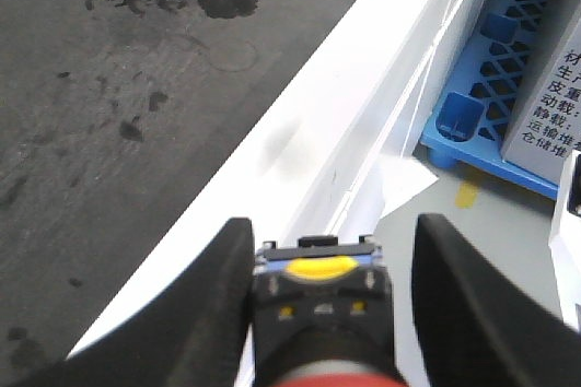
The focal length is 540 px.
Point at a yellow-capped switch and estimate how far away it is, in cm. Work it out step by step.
Pixel: (317, 269)
Edges: (286, 270), (356, 266)
Apparent size = √((356 − 286)² + (270 − 266)²) = 70 px
True size ≈ 1.4 cm
Depth = focal length × true size / apparent size = 540 × 1.4 / 70 = 10.8 cm
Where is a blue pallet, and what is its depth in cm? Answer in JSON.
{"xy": [465, 127], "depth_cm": 131.5}
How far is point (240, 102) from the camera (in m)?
0.424
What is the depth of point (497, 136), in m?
1.270
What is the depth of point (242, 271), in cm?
9.8
